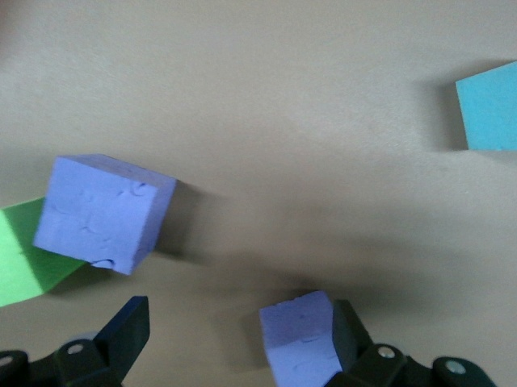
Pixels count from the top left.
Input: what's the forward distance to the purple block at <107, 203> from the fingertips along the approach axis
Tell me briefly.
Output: About 3.0cm.
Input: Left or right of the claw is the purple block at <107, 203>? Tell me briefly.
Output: Left for the purple block at <107, 203>.
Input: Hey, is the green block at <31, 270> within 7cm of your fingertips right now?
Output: No
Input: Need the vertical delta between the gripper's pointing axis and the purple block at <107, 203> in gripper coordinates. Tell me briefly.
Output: Around 5.6cm up, I think.
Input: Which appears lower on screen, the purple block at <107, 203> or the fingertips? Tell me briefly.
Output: In the picture, the fingertips appear lower than the purple block at <107, 203>.
